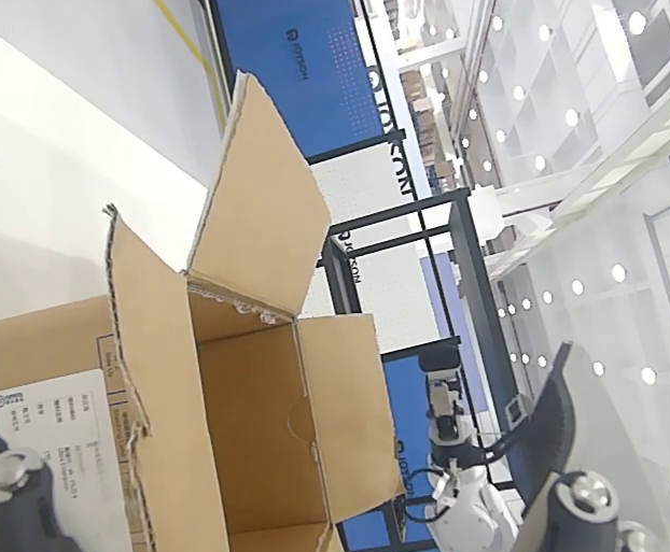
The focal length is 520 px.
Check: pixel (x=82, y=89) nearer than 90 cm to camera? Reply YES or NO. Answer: NO
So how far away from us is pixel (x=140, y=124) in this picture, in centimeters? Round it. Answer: 222 cm
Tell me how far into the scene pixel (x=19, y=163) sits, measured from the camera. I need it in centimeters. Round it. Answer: 40 cm
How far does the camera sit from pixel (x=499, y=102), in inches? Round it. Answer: 237 in
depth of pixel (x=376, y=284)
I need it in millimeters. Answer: 3403 mm
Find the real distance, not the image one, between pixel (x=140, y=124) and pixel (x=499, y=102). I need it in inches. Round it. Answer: 190 in
